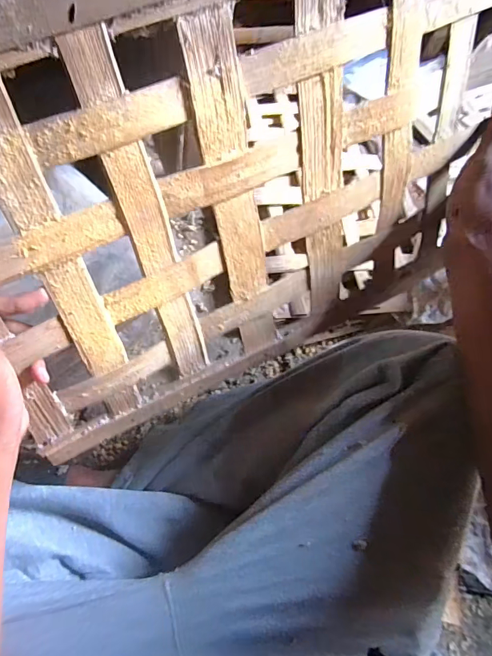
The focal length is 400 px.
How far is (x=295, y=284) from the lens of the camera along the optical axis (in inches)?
15.44

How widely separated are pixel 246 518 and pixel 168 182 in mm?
300

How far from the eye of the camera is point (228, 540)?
36.2 cm

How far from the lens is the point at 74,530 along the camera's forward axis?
0.380 metres

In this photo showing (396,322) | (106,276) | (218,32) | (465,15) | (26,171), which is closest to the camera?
(26,171)

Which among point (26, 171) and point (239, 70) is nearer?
point (26, 171)

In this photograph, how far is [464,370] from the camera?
0.419 meters

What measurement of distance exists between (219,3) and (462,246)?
0.965ft

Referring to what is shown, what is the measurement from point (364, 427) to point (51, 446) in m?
0.289

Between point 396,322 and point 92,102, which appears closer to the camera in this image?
point 92,102

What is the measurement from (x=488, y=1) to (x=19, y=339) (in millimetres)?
453

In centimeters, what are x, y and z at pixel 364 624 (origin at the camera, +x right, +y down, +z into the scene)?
(9.7, 26.0, 37.2)

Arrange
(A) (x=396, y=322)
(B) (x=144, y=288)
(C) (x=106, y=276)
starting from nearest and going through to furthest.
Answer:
(B) (x=144, y=288) < (C) (x=106, y=276) < (A) (x=396, y=322)

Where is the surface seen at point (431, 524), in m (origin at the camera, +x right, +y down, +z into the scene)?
(0.162, 0.180, 0.401)

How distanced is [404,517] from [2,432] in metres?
0.355

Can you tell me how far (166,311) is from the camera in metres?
0.331

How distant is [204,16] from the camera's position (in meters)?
0.245

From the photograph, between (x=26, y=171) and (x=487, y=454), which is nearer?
(x=26, y=171)

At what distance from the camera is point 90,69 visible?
22.1 centimetres

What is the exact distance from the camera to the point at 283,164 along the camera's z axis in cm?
32.4

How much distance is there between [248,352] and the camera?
0.407 meters

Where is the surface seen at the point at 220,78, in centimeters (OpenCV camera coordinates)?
(-2.1, -16.7, 26.6)

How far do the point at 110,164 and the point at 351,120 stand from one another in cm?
20.1
